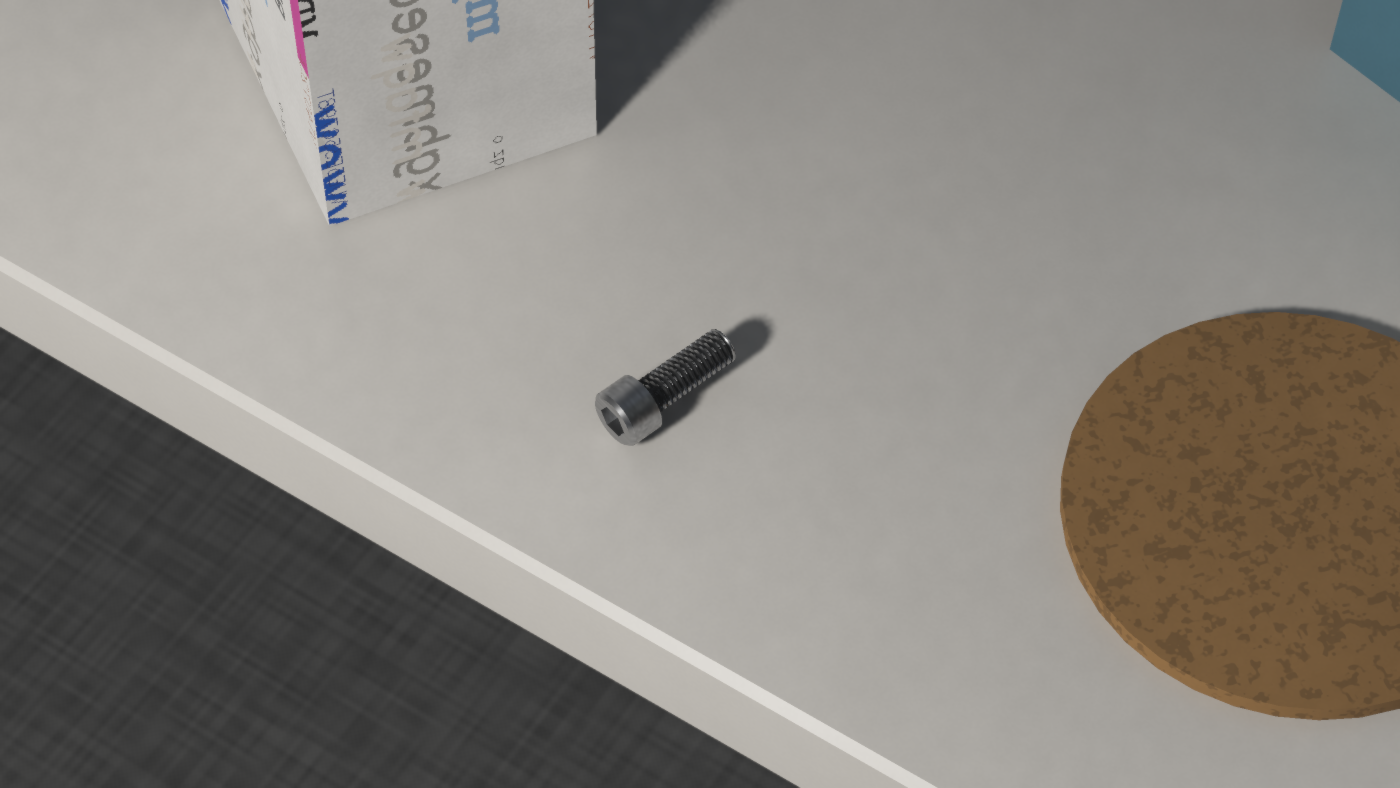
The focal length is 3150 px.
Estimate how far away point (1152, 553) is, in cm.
60.2
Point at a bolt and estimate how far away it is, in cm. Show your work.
Position in the image: (660, 388)
Edge pixels: (605, 426), (728, 340)
Size in the image = sqrt((728 - 605)^2 + (426 - 340)^2) = 150 px
Actual size ≈ 3.0 cm
Distance = focal length * actual size / size in the image = 3150 * 3.0 / 150 = 63.0 cm
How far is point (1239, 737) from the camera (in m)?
0.58
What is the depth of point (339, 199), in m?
0.64
